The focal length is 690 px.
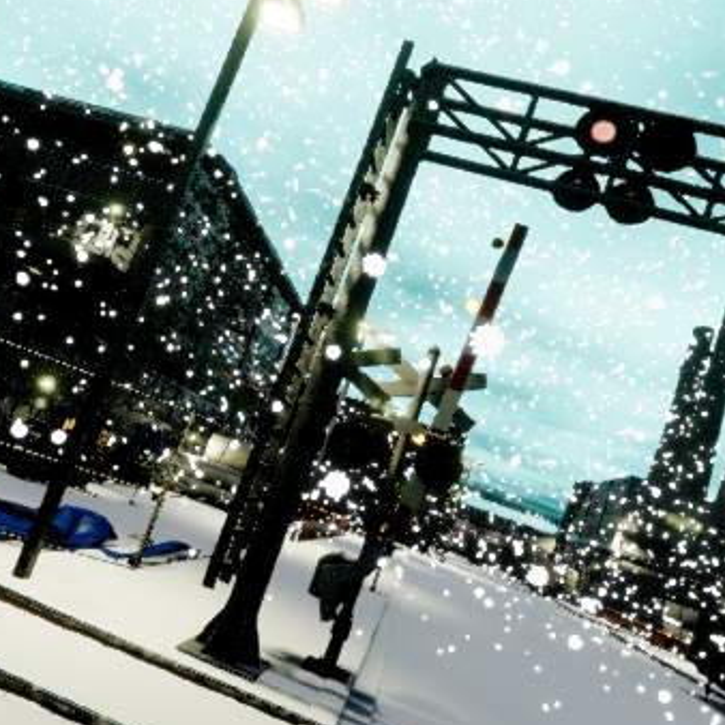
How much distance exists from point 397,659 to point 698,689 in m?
25.5

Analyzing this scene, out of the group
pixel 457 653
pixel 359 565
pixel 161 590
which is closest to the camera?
pixel 359 565

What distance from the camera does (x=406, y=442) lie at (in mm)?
10595

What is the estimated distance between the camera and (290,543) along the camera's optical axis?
90.5 feet

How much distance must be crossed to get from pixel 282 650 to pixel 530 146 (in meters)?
8.15

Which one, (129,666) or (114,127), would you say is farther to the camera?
(114,127)

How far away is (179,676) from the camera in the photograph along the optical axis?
7.47 meters

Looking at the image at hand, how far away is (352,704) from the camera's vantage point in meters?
9.63

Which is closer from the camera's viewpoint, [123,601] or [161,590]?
[123,601]

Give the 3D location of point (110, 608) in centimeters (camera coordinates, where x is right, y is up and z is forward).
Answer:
(-349, -338, 910)

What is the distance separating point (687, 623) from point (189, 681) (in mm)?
62786

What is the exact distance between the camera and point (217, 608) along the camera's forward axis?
1149 cm

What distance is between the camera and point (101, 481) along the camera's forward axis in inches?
992

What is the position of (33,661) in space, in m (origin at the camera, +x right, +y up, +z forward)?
(-3.20, -2.90, 6.35)

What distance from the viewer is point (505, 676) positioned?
16995 mm

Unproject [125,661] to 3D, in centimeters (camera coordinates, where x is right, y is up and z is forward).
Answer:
(-263, -330, 730)

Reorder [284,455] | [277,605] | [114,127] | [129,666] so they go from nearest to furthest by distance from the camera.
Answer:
[129,666] → [284,455] → [277,605] → [114,127]

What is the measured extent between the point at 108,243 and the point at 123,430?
12.5 meters

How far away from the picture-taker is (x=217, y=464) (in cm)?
3680

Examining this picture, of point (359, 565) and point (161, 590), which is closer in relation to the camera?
point (359, 565)

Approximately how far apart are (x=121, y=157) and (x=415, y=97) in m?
23.0

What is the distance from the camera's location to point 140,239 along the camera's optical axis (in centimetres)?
2840

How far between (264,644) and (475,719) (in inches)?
161
